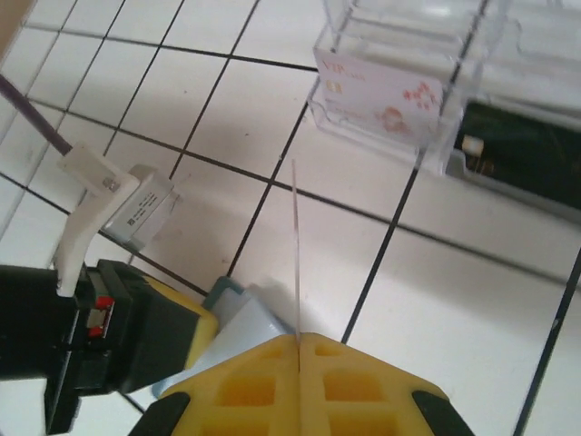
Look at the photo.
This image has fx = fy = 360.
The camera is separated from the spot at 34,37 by 49.5 cm.
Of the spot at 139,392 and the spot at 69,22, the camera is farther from the spot at 69,22.
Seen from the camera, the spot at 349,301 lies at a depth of 23.3 cm.
